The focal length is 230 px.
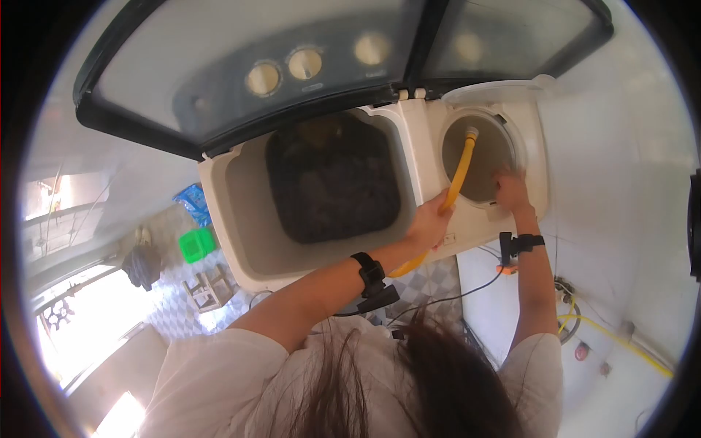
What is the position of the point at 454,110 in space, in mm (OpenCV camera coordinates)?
(216, -272, 455)

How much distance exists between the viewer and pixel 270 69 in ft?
0.99

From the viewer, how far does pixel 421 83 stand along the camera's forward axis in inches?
14.23

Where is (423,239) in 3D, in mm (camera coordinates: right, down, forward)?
(101, 24, 374)

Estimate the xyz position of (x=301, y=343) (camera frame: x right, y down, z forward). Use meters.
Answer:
(-0.076, 0.145, 0.240)

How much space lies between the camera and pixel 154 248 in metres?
1.16

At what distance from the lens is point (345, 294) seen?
0.31 metres

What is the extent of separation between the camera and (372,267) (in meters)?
0.33

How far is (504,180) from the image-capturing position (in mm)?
442

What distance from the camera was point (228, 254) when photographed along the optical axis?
446mm

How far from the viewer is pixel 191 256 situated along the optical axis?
3.674 ft

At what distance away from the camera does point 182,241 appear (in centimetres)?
108.4

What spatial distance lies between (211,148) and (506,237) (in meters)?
0.66

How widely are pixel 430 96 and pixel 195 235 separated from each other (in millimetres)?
1413

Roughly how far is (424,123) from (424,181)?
117 millimetres

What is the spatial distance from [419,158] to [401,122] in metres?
0.08

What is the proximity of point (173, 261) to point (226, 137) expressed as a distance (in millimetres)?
1510

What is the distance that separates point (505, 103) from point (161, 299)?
2478 mm
